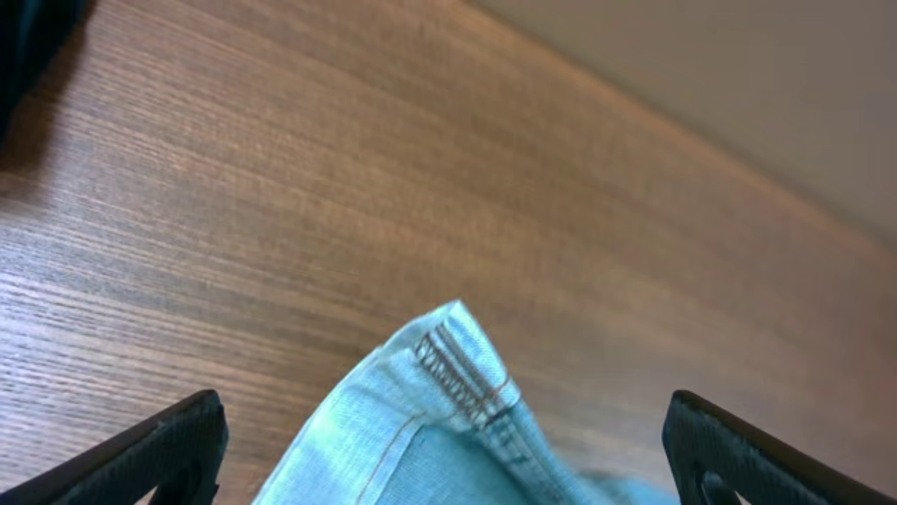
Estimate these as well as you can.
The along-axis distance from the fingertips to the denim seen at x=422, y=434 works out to 64 mm.
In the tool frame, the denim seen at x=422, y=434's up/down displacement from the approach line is 76 mm down.
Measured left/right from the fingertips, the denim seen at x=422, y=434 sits 10 mm to the left.
